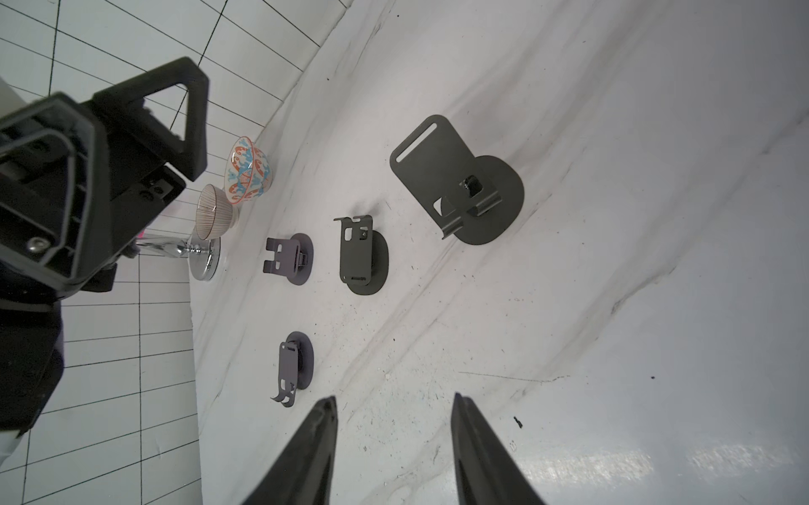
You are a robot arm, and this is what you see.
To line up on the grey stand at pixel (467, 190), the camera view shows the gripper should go up.
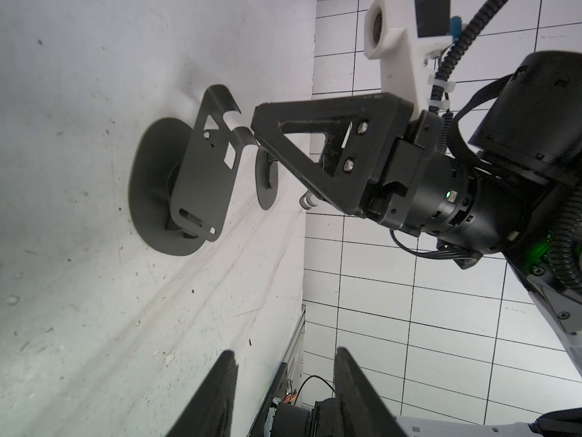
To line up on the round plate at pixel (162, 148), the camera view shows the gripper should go up.
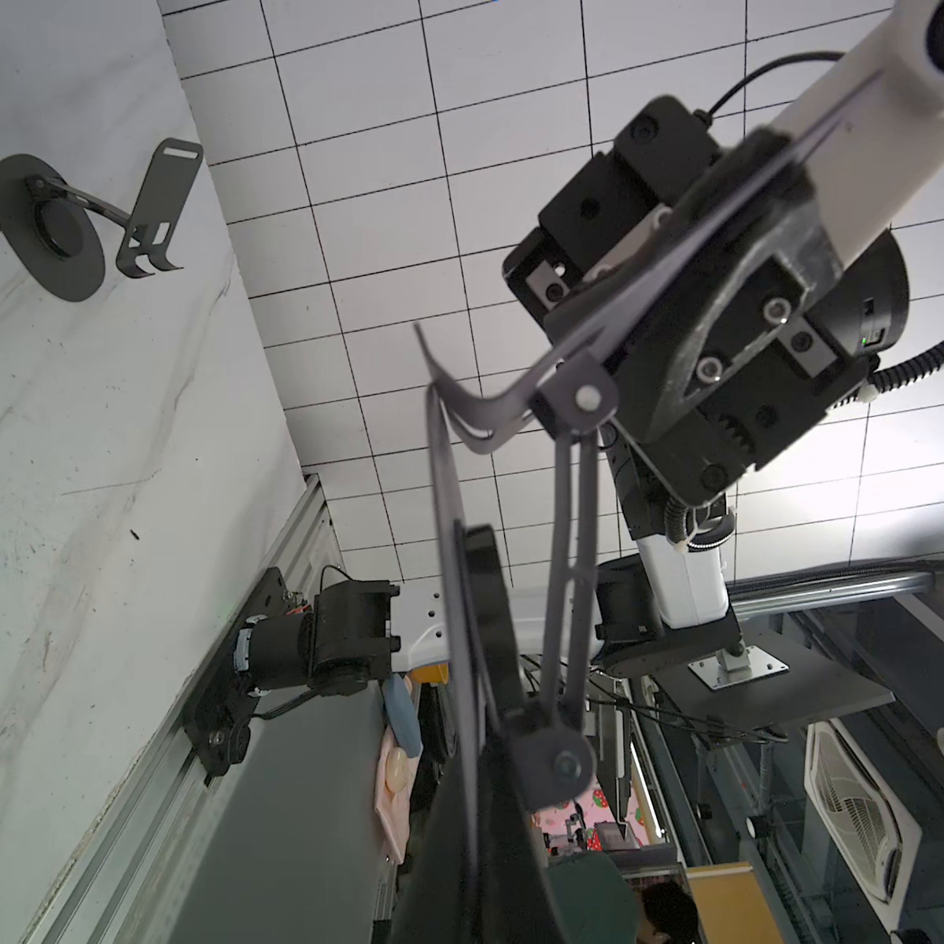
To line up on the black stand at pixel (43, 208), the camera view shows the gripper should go up.
